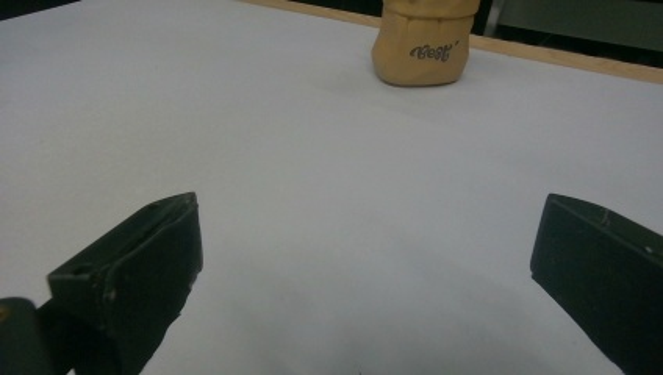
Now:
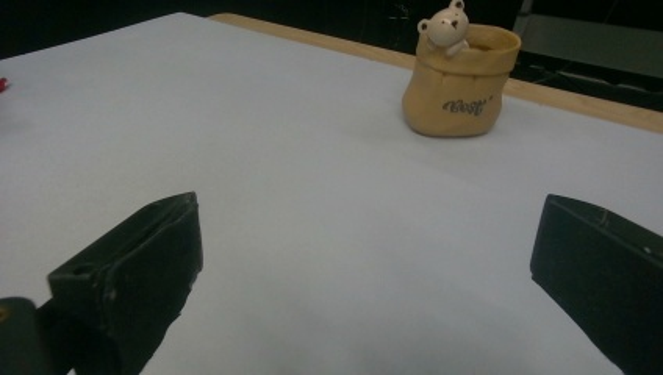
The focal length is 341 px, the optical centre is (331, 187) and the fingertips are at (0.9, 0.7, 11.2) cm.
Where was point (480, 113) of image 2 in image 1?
[447, 59]
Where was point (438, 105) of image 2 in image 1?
[405, 52]
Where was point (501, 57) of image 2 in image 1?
out of view
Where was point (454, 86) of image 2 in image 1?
[419, 31]
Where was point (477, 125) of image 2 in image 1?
[446, 72]
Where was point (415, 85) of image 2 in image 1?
[382, 34]
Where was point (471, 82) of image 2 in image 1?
[436, 25]
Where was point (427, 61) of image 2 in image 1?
[392, 7]
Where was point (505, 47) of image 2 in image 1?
out of view
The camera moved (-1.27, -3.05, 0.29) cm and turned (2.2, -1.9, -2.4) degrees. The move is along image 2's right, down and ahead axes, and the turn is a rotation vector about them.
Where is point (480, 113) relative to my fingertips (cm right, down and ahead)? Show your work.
Match in image 1: (447, 59)
Lens distortion: small
Without the rotation = (447, 59) rotated by (-2.2, 1.9, 2.4) degrees = (463, 77)
Disparity in y = 77 - 113 = -36 px
Pixels from centre = 77 - 187 = -110 px
Depth = (focal length * move down - pixels from centre * move ahead) / disparity = (341 * (-3.05) - (-110) * 0.29) / (-36) = (-1040.05 - (-31.9)) / (-36) = -1008.15 / (-36) = 28.0 cm
Right of the camera = (x - centre x) * depth / focal length = (480 - 331) * 28.0 / 341 = 12.2 cm
Down from the camera = (y - centre y) * depth / focal length = (113 - 187) * 28.0 / 341 = -6.1 cm
Offset = (right, down, depth) - fingertips = (12.2, -6.1, 28.0) - (0.9, 0.7, 11.2) = (11.3, -6.8, 16.8) cm
Is that point where the fingertips would close? no
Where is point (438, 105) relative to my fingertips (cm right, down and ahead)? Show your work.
Match in image 1: (405, 52)
Lens distortion: small
Without the rotation = (405, 52) rotated by (-2.2, 1.9, 2.4) degrees = (421, 69)
Disparity in y = 69 - 105 = -36 px
Pixels from centre = 69 - 187 = -118 px
Depth = (focal length * move down - pixels from centre * move ahead) / disparity = (341 * (-3.05) - (-118) * 0.29) / (-36) = (-1040.05 - (-34.22)) / (-36) = -1005.83 / (-36) = 27.9 cm
Right of the camera = (x - centre x) * depth / focal length = (438 - 331) * 27.9 / 341 = 8.8 cm
Down from the camera = (y - centre y) * depth / focal length = (105 - 187) * 27.9 / 341 = -6.7 cm
Offset = (right, down, depth) - fingertips = (8.8, -6.7, 27.9) - (0.9, 0.7, 11.2) = (7.9, -7.4, 16.7) cm
Is that point where the fingertips would close? no
